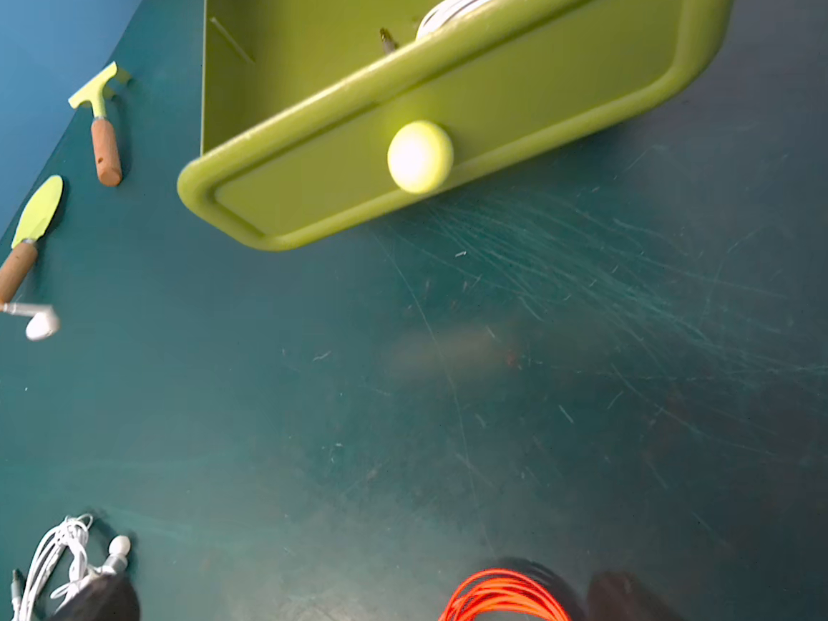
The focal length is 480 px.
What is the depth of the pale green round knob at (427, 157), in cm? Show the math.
True size ≈ 2.4 cm
Edge pixels: (387, 157), (453, 157)
Apparent size = 453 − 387 = 66 px
Depth = focal length × true size ÷ apparent size = 480 × 2.4 ÷ 66 = 17.5 cm
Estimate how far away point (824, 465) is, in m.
0.170
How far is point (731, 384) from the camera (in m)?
0.192
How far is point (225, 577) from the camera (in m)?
0.271
